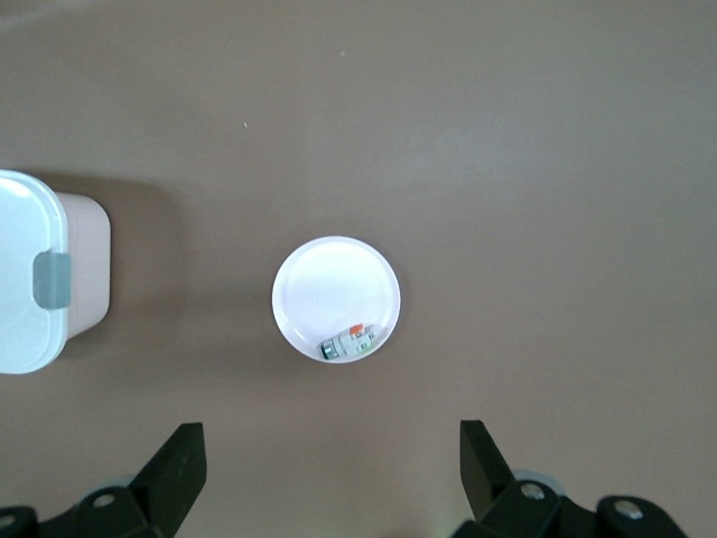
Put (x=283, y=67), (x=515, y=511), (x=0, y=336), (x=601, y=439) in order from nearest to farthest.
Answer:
(x=515, y=511) → (x=0, y=336) → (x=283, y=67) → (x=601, y=439)

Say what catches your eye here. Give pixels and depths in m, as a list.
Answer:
- pink plate [336,297]: 0.631 m

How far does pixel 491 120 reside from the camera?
602 mm

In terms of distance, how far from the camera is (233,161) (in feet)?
2.04

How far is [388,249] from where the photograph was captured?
2.063 ft

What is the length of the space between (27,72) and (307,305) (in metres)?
0.52

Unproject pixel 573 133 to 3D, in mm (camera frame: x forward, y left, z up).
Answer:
(600, -295, 191)

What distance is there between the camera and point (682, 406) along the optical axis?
0.64 metres

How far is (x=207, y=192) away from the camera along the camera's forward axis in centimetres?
62.7

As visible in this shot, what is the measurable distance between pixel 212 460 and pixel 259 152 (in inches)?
18.85

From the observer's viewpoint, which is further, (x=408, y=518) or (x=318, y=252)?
(x=408, y=518)

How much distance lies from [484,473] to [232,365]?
59.4cm

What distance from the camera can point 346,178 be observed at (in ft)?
2.03

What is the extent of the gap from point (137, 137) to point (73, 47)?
150 mm

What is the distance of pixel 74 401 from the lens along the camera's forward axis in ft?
2.21

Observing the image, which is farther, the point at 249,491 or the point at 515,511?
the point at 249,491

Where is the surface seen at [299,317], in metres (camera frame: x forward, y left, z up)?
(0.635, 0.090, -0.069)

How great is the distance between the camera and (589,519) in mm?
100
